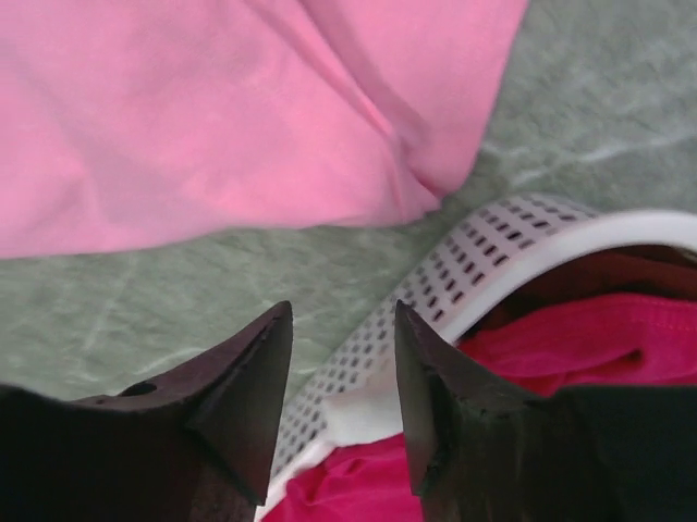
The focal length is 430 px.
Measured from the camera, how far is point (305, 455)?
0.642 feet

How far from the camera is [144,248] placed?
211mm

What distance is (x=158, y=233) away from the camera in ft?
0.66

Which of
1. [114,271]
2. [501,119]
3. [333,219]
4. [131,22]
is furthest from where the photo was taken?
[114,271]

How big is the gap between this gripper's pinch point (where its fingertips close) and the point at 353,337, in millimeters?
112

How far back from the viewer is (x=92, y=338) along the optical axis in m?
0.25

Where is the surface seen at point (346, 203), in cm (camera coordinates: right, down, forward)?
(-0.4, -2.4, 18.6)

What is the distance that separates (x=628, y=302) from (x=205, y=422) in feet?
0.47

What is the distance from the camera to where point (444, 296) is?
0.610 feet

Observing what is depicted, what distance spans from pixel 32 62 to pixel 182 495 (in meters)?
0.17

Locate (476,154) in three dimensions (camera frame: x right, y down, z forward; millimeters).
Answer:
(61, -53, 218)

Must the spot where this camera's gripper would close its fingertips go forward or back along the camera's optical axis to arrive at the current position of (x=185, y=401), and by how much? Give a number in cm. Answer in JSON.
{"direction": "back", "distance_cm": 8.4}

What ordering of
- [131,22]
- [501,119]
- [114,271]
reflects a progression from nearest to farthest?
[131,22] < [501,119] < [114,271]

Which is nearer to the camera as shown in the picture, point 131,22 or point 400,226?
point 131,22

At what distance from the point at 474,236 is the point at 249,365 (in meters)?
0.14

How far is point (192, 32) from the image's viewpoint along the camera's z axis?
144 millimetres

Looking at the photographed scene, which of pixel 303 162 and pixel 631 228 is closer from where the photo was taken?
pixel 631 228

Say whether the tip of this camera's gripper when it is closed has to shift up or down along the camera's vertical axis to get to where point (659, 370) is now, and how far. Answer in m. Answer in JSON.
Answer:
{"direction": "down", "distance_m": 0.021}

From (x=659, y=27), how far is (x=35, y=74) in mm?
263

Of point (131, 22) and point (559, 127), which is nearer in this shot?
point (131, 22)

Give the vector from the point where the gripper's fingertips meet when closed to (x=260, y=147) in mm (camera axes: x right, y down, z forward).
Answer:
(-32, -61, 16)

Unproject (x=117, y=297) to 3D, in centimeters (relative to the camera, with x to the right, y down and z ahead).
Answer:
(-13.6, 2.2, 24.1)

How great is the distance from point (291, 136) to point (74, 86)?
3.15 inches

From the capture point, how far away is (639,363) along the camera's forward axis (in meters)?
0.15

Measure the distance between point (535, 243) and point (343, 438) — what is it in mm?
107

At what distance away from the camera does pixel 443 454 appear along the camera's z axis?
6.6cm

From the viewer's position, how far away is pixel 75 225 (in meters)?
0.20
